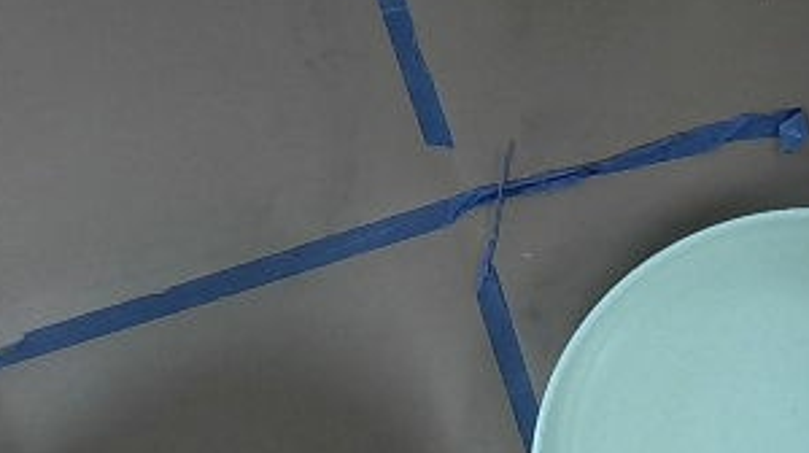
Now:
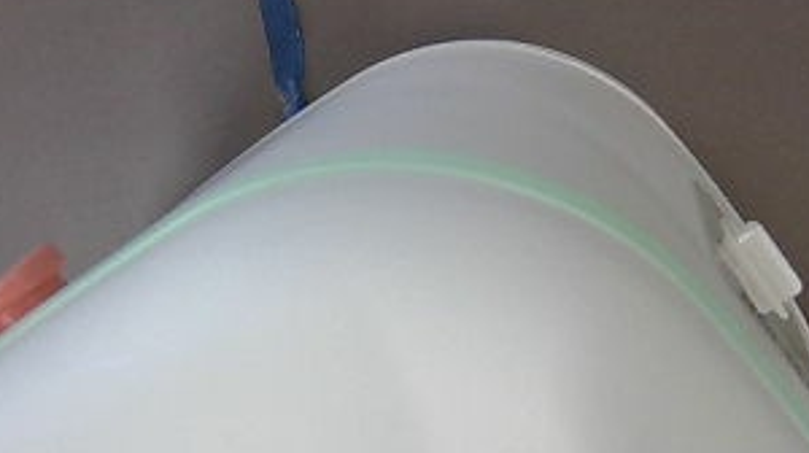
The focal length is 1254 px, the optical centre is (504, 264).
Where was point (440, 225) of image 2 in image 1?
out of view
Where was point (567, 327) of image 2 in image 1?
out of view
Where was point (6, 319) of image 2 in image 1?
out of view
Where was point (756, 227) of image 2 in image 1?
out of view
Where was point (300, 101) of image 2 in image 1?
out of view
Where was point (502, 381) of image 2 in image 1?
out of view
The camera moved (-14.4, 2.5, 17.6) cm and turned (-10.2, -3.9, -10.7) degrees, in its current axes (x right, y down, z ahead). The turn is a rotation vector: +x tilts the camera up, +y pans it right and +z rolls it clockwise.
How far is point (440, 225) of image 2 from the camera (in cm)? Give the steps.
Same point in image 1: out of view, so can't triangulate
Depth by eye: about 16.1 cm
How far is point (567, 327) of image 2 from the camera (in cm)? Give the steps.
Same point in image 1: out of view, so can't triangulate
Depth by eye: about 15.8 cm
